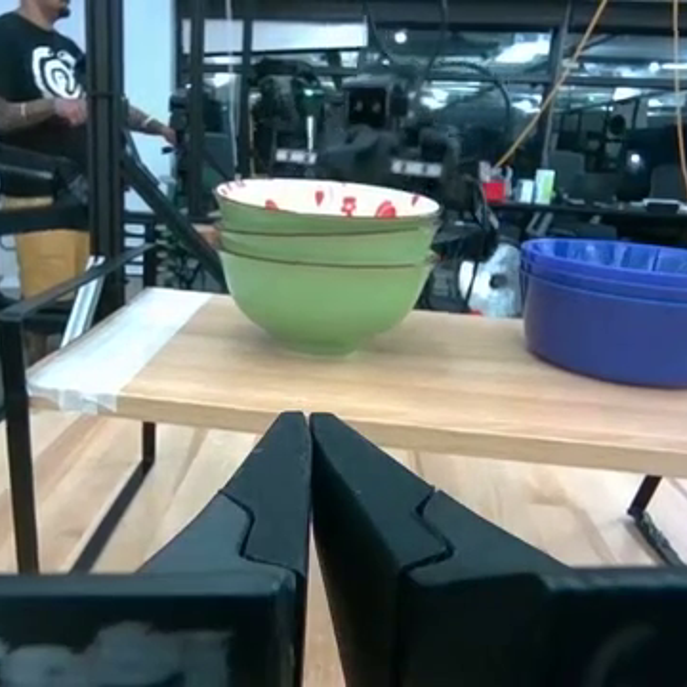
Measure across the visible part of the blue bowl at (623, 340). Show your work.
Physical span ≈ 4.2 cm
Edge pixels: (632, 384), (642, 301)
Span in pixels = √((642 - 632)² + (384 - 301)²) = 84 px
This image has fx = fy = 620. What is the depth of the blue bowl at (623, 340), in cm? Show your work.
Distance from the camera = focal length · physical span / span in pixels = 620 · 4.2 / 84 = 31.0 cm
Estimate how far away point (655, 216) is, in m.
3.127
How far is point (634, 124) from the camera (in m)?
3.119
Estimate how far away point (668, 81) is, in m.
3.056
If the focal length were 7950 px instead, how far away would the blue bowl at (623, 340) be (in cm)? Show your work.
Distance from the camera = focal length · physical span / span in pixels = 7950 · 4.2 / 84 = 397.5 cm
